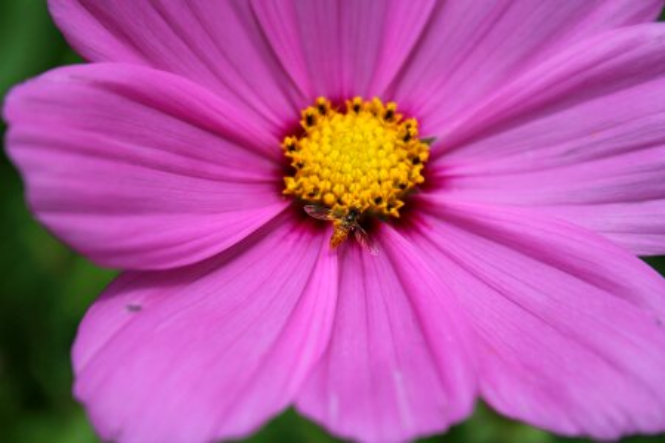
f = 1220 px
- Say the depth of the pink petal located at 141,164.
A) 12.3 centimeters
B) 23.8 centimeters
C) 88.3 centimeters
D) 45.8 centimeters
- A
- The insect: more than 30 centimeters from the lens or not?
A) Yes
B) No
- B
- How much distance separates the camera from the flower disc floret?
A) 21.3 centimeters
B) 14.0 centimeters
- B
